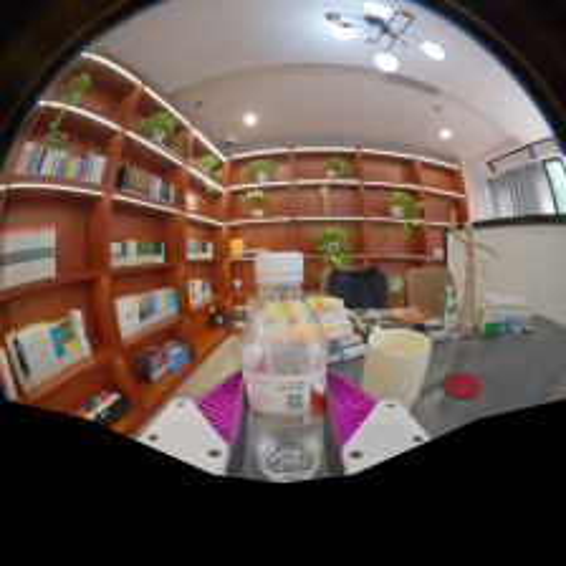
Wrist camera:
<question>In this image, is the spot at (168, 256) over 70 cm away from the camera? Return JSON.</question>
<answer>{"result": true}</answer>
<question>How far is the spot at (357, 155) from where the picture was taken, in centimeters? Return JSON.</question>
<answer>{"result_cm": 216.3}</answer>
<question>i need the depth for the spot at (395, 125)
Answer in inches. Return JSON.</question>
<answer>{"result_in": 66.6}</answer>
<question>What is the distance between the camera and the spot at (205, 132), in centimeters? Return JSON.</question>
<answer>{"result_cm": 193.8}</answer>
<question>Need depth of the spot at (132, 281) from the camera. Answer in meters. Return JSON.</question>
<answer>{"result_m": 1.365}</answer>
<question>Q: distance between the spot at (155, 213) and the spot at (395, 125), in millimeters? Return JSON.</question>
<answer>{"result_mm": 2553}</answer>
